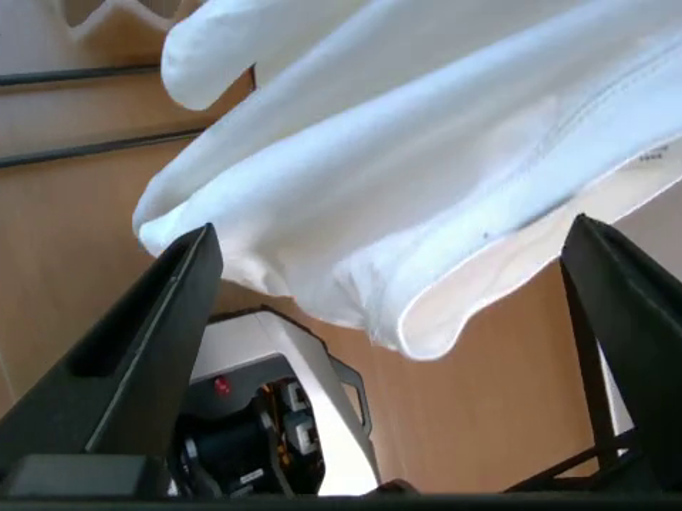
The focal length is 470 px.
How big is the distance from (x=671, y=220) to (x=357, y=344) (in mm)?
1011

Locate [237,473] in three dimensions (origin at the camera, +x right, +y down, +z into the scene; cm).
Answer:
(-20.7, 43.9, 94.1)

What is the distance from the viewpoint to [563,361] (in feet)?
5.513

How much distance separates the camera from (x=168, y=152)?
108.5cm

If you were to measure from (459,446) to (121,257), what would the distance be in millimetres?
1124

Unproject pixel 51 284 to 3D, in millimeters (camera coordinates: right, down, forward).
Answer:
(-602, 61, 990)

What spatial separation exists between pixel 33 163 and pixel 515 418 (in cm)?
155.2

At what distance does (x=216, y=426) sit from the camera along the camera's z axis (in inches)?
37.21

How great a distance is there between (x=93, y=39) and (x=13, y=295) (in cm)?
56.9

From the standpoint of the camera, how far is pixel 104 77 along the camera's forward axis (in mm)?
1029

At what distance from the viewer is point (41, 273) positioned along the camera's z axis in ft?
3.221

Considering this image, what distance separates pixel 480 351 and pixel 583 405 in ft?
1.887

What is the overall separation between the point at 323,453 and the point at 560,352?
43.22 inches

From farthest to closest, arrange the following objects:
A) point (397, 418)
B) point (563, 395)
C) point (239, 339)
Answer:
point (563, 395) > point (397, 418) > point (239, 339)

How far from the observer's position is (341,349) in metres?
1.281

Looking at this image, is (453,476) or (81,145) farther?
(453,476)

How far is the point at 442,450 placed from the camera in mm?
1421

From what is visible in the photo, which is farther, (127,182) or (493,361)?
(493,361)

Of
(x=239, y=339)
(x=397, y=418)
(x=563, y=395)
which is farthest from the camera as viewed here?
(x=563, y=395)

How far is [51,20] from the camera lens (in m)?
0.987

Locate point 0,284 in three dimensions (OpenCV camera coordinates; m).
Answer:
(-0.679, 0.058, 0.951)

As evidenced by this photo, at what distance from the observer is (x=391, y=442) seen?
1.341 meters

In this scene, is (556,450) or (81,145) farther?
(556,450)
